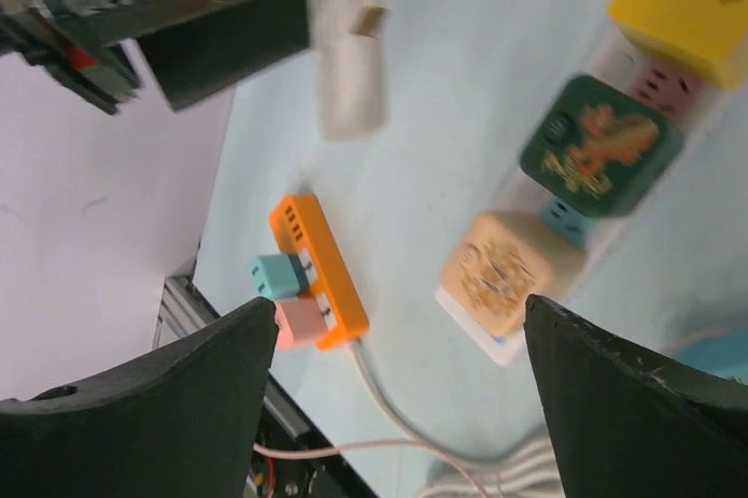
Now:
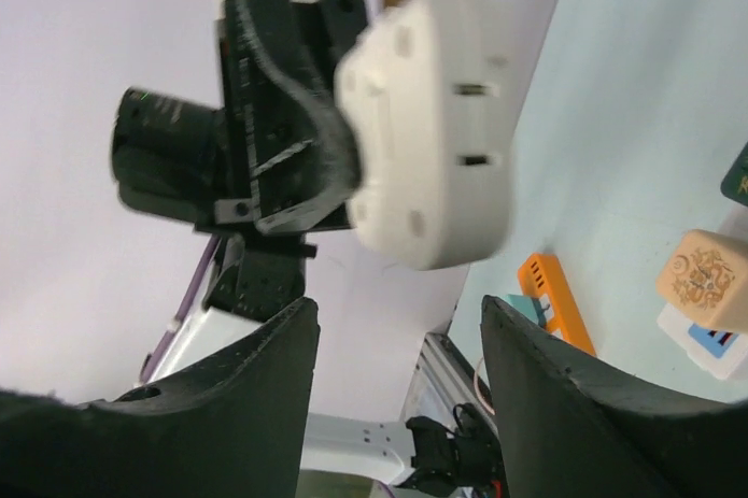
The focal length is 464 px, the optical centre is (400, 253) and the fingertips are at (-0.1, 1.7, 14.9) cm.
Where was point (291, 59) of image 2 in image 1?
out of view
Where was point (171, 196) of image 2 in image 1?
out of view
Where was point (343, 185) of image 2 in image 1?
out of view
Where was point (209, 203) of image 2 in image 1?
out of view
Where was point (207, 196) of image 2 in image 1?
out of view
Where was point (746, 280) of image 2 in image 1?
[545, 286]
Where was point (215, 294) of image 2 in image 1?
out of view
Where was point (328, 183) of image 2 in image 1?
out of view
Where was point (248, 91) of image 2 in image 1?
out of view
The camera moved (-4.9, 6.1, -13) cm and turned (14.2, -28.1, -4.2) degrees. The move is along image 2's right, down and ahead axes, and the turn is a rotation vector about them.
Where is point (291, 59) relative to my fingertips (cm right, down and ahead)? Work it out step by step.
Match in image 1: out of view, so can't triangulate
Estimated depth ~ 17.0 cm
Right of the camera = (x - centre x) * depth / focal length = (291 - 400) * 17.0 / 464 = -4.0 cm
Down from the camera = (y - centre y) * depth / focal length = (59 - 253) * 17.0 / 464 = -7.1 cm
Offset = (right, down, depth) - fingertips = (-4.0, -7.1, 17.0) - (-0.1, 1.7, 14.9) = (-3.9, -8.8, 2.1) cm
Between the fingers? no
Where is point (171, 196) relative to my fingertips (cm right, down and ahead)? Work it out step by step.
Match in image 1: out of view, so can't triangulate
Estimated depth ~ 27.3 cm
Right of the camera = (x - centre x) * depth / focal length = (171 - 400) * 27.3 / 464 = -13.5 cm
Down from the camera = (y - centre y) * depth / focal length = (196 - 253) * 27.3 / 464 = -3.4 cm
Offset = (right, down, depth) - fingertips = (-13.5, -3.4, 27.3) - (-0.1, 1.7, 14.9) = (-13.4, -5.1, 12.4) cm
Between the fingers? no
